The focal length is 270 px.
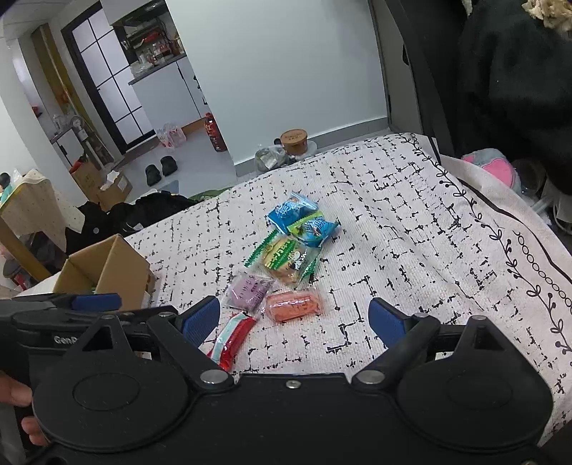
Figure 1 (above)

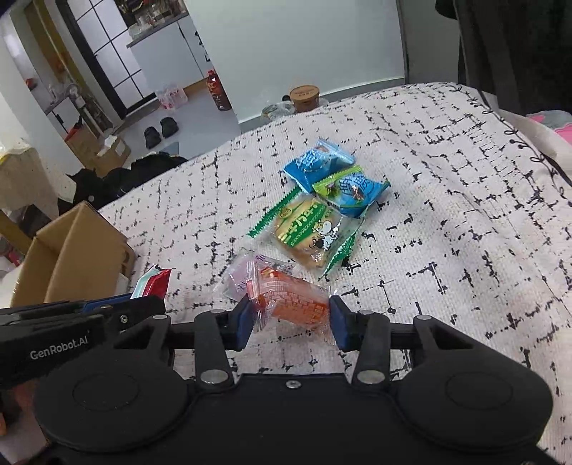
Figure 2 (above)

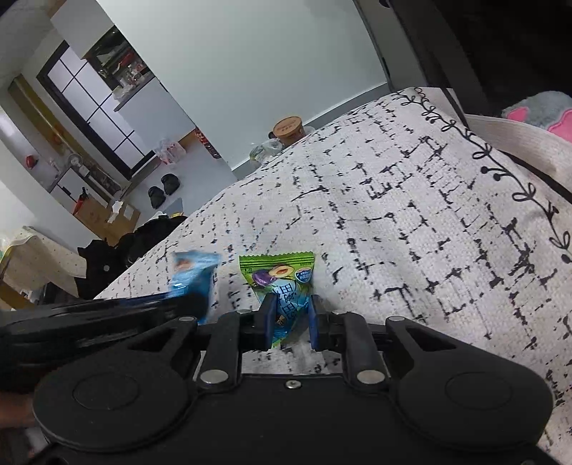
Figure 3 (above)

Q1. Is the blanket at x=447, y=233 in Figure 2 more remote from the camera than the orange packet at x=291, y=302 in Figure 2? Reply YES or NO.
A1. YES

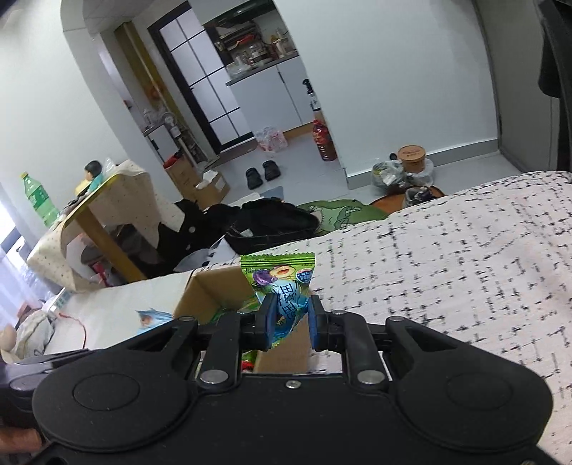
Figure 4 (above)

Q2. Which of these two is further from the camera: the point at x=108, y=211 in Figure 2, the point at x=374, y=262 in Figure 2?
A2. the point at x=108, y=211 in Figure 2

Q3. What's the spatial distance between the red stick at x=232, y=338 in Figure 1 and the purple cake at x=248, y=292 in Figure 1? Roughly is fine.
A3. approximately 0.06 m

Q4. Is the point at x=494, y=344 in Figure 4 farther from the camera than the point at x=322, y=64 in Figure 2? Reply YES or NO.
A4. NO

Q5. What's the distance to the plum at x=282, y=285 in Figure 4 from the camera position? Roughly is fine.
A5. approximately 0.14 m

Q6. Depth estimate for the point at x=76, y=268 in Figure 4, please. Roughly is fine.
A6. approximately 1.22 m

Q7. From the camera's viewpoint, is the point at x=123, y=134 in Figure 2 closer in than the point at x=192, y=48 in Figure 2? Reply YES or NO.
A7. NO

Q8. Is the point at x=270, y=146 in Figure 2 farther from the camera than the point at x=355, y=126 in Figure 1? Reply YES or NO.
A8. NO

